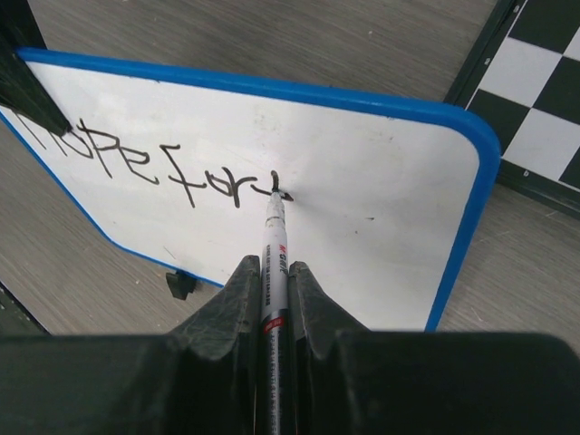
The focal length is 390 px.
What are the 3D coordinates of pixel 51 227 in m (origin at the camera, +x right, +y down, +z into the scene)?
(-0.276, 0.012, 0.445)

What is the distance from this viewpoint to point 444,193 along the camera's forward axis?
0.504ft

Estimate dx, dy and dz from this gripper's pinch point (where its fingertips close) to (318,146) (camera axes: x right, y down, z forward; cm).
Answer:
(1.7, -5.0, 1.5)

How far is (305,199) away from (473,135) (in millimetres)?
87

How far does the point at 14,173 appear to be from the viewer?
1.535ft

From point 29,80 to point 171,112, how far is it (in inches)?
3.36

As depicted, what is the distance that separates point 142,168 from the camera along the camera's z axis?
0.774ft

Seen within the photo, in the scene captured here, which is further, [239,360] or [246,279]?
[246,279]

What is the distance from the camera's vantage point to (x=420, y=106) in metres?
0.134

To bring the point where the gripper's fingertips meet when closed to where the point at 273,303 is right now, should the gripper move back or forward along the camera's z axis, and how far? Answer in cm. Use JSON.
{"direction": "back", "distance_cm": 3.6}

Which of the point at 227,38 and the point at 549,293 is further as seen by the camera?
the point at 227,38

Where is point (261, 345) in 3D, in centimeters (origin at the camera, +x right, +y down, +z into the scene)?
(-0.7, 3.4, 10.2)

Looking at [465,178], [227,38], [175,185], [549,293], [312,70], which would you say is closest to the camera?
[465,178]

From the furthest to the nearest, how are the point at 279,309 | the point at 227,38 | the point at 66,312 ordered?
the point at 66,312 > the point at 227,38 > the point at 279,309

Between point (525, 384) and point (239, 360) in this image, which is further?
point (239, 360)

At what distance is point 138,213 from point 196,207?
72 mm

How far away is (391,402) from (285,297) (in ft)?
0.283

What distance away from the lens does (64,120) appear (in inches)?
8.95

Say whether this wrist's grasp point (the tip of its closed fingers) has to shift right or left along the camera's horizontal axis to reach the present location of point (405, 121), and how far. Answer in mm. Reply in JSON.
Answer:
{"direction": "right", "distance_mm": 46}

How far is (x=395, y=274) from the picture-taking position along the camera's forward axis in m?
0.214

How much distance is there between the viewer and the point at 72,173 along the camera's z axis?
11.20 inches

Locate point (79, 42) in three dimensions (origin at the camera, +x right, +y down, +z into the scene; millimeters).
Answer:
(-232, -193, 427)

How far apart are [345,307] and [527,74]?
193mm

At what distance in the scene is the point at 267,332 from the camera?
10.4 cm

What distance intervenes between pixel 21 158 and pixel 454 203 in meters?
0.499

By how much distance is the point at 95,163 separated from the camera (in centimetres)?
25.7

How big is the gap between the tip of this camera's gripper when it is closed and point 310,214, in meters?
0.062
